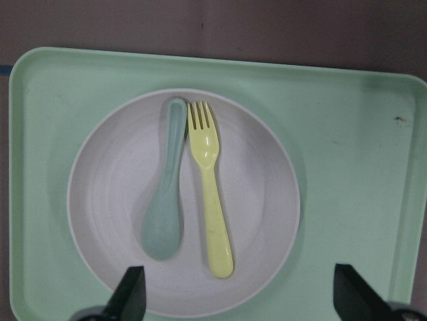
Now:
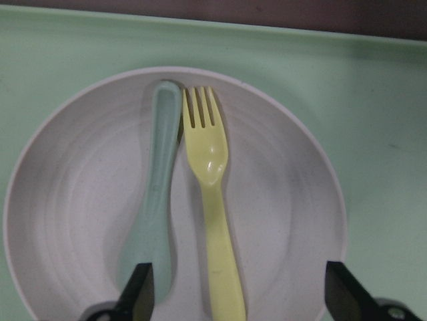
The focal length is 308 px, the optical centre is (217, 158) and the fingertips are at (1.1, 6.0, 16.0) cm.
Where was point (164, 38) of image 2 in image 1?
[175, 69]
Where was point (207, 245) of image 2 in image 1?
[205, 212]
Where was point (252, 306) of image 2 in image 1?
[238, 258]
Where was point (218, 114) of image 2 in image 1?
[212, 119]
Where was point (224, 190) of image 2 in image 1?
[216, 173]
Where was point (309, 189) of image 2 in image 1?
[275, 172]
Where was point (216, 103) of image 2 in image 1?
[210, 112]
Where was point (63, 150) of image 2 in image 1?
[106, 145]
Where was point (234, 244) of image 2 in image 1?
[224, 212]
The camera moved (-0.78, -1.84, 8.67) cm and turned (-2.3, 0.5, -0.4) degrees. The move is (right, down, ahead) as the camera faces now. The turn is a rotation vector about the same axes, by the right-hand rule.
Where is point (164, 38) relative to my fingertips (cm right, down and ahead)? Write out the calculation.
Match in image 1: (175, 69)
Lens distortion: small
Corrected for the turn = (175, 69) rotated by (2.3, -0.5, 0.4) degrees = (172, 55)
Parallax in y = 55 - 38 = 17 px
Pixels from centre = 55 - 158 = -103 px
Depth = (focal length * move down - pixels from centre * move ahead) / parallax = (308 * (-1.84) - (-103) * 8.67) / 17 = (-566.72 - (-893.01)) / 17 = 326.29 / 17 = 19.2 cm
Right of the camera = (x - centre x) * depth / focal length = (164 - 217) * 19.2 / 308 = -3.3 cm
Down from the camera = (y - centre y) * depth / focal length = (38 - 158) * 19.2 / 308 = -7.5 cm
From the fingertips = (right, down, depth) - fingertips = (-3.3, -7.5, 19.2) - (1.1, 6.0, 16.0) = (-4.4, -13.5, 3.2) cm
Would closing now pinch that exact spot? no
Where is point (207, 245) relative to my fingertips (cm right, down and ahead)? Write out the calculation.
Match in image 1: (205, 212)
Lens distortion: small
Corrected for the turn = (205, 212) rotated by (2.3, -0.5, 0.4) degrees = (202, 199)
Parallax in y = 199 - 245 = -46 px
Pixels from centre = 199 - 158 = 41 px
Depth = (focal length * move down - pixels from centre * move ahead) / parallax = (308 * (-1.84) - 41 * 8.67) / (-46) = (-566.72 - 355.47) / (-46) = -922.19 / (-46) = 20.0 cm
Right of the camera = (x - centre x) * depth / focal length = (207 - 217) * 20.0 / 308 = -0.6 cm
Down from the camera = (y - centre y) * depth / focal length = (245 - 158) * 20.0 / 308 = 5.6 cm
From the fingertips = (right, down, depth) - fingertips = (-0.6, 5.6, 20.0) - (1.1, 6.0, 16.0) = (-1.7, -0.4, 4.0) cm
Would closing now pinch that exact spot? no
